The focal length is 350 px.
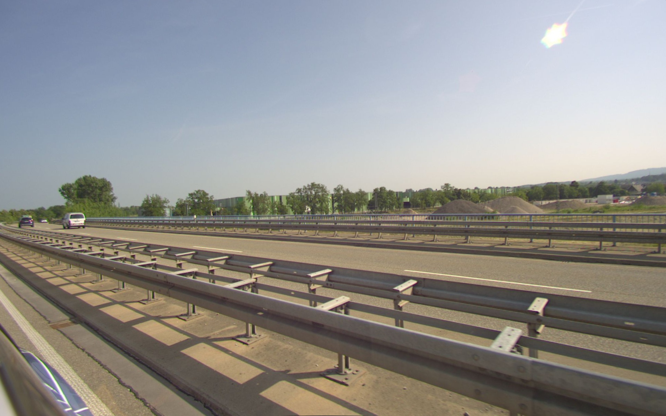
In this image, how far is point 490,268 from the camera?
9.26 metres

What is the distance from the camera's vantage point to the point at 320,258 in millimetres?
11776

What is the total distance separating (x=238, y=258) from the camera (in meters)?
12.3

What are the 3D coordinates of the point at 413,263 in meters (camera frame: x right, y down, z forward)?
(2.57, 1.65, 10.41)

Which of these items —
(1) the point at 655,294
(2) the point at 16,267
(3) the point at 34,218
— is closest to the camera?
(1) the point at 655,294

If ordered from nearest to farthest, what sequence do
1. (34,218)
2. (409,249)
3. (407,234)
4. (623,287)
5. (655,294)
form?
(655,294) < (623,287) < (409,249) < (407,234) < (34,218)

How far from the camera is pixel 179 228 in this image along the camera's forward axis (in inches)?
1217

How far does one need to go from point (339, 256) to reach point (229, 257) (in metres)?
4.08

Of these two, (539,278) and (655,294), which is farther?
(539,278)

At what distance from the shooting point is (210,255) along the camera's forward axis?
532 inches

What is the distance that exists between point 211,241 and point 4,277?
37.5 ft

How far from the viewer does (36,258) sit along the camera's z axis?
11.6 meters

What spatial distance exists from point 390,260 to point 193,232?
19520 millimetres

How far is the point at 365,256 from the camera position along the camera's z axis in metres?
12.2

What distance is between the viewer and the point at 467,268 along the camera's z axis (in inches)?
371

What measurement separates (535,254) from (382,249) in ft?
17.1

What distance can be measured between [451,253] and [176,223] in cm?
2431

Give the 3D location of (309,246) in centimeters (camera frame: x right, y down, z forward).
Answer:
(-86, 176, 1580)

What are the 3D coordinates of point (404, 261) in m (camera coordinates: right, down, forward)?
(2.37, 1.65, 10.71)

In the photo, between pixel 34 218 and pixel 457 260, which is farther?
pixel 34 218

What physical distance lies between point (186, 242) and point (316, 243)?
7.96 meters

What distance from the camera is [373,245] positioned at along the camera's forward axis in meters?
14.9

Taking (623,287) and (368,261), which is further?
(368,261)
